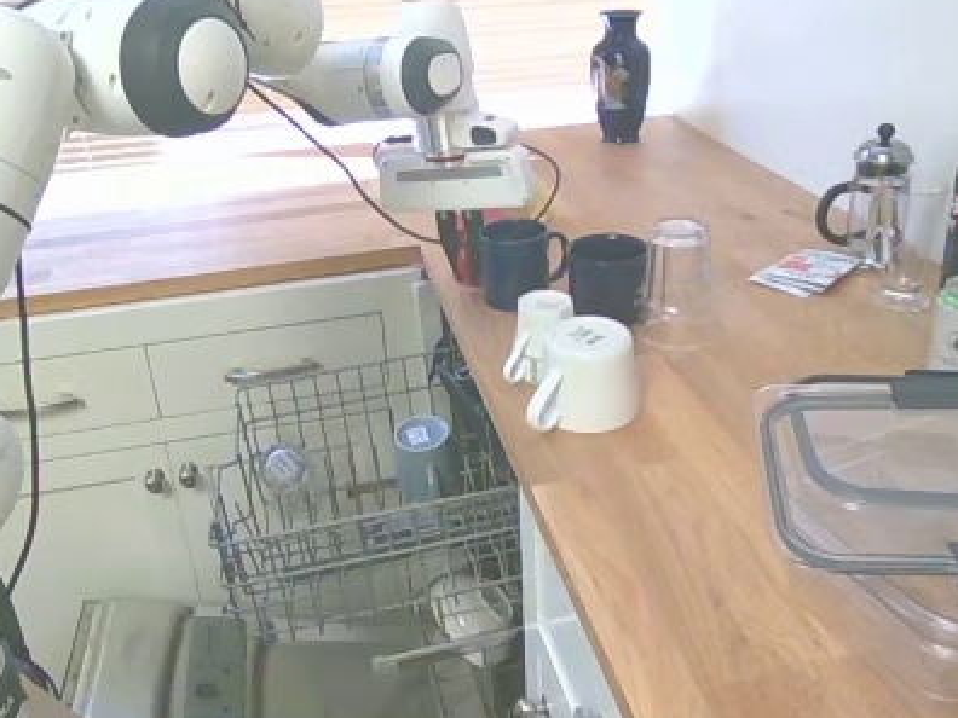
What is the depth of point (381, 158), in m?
1.196
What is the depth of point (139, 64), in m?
0.649
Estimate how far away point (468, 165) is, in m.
1.156
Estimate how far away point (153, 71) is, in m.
0.647
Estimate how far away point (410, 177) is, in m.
1.190
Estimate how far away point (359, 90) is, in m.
1.042
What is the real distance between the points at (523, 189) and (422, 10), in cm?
23.7
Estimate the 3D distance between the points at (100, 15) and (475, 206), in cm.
57.9
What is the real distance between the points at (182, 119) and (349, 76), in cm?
39.5
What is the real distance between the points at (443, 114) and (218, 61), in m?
0.469
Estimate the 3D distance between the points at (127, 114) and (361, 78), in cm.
39.2
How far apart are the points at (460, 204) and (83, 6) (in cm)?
56.7
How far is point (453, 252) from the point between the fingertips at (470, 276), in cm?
4.1
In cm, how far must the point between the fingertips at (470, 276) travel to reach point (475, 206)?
10.0
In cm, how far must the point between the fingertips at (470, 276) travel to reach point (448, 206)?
10.1
